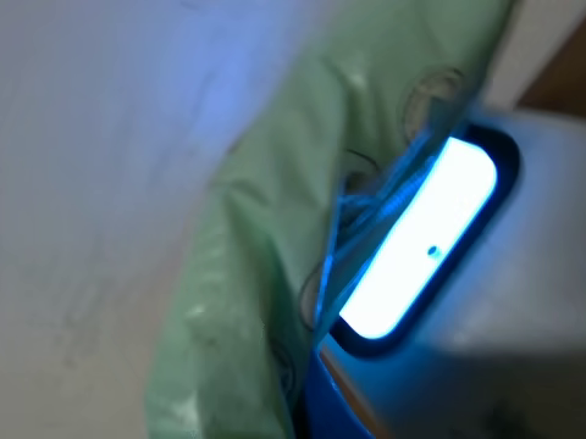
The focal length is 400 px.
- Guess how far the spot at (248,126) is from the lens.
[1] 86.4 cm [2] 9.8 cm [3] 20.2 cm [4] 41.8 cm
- [3] 20.2 cm
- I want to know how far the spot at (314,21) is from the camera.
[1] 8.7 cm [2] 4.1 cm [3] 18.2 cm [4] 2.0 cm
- [3] 18.2 cm
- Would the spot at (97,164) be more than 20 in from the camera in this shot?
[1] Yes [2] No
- [2] No
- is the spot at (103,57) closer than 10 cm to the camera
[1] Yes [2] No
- [2] No
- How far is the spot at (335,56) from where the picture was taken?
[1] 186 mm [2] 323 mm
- [1] 186 mm
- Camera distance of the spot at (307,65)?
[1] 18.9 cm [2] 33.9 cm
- [1] 18.9 cm
